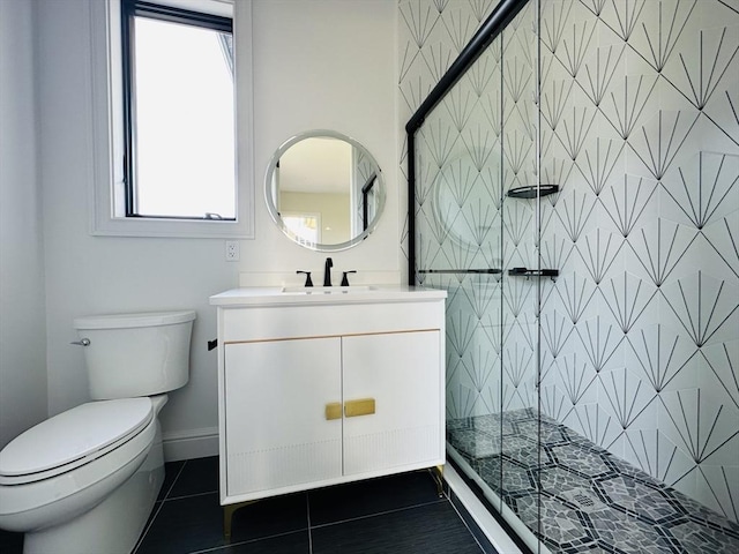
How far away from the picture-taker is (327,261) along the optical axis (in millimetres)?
1691

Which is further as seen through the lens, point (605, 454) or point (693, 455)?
point (605, 454)

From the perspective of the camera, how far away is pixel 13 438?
1.25 metres

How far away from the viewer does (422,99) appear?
187 cm

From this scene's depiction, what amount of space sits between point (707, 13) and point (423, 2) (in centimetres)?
131

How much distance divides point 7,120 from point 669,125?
2.63 meters

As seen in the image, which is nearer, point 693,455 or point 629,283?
point 693,455

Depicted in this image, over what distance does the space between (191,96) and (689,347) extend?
102 inches

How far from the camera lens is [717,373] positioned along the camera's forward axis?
1.13 meters

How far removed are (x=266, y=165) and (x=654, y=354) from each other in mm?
2064

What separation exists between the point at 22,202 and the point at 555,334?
2.60 m

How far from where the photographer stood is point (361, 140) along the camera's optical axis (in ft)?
6.11

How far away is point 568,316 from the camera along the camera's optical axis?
175cm

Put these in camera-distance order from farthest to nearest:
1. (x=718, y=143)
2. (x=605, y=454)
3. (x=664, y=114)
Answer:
(x=605, y=454) > (x=664, y=114) > (x=718, y=143)

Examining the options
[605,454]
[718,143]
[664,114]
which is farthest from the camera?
[605,454]

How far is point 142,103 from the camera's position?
66.1 inches

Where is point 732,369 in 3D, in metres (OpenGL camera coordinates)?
(1.23, -0.32, -1.08)

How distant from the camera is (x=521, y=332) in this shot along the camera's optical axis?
3.98ft

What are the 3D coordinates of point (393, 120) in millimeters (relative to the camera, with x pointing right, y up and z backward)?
(142, 941, -1923)

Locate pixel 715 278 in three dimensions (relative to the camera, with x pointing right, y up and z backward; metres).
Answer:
(1.21, -0.01, -1.12)

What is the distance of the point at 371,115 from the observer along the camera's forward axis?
1875 millimetres

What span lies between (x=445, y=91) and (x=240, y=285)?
141 cm
